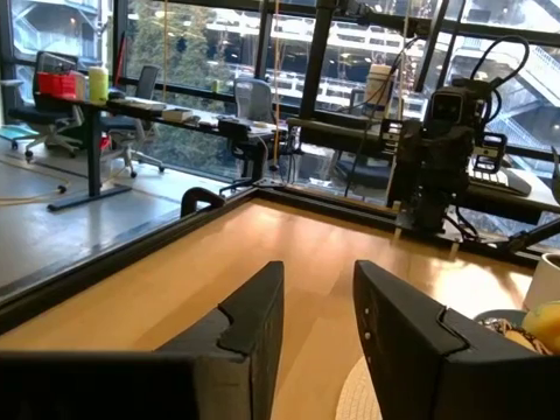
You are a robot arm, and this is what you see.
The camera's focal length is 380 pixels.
Relative to the camera, the point at (0, 60) sits at a depth of 14.7 feet.
The distance from the camera to the point at (35, 216) is 8.9 feet.
The direct distance between the point at (7, 99) and the point at (168, 201) works out to 9.3 feet.
In the depth comparison of the point at (261, 162) and the point at (345, 350), the closer one is the point at (345, 350).
Straight-line distance, the point at (261, 162) to the point at (35, 216): 5.6 feet.
Given the point at (168, 201) and the point at (7, 99), the farther one from the lens is the point at (7, 99).
Measured from the camera, the point at (253, 147) is 7.6 feet away.
Going straight from the point at (0, 60) to the point at (345, 350) covers 18.5 feet.
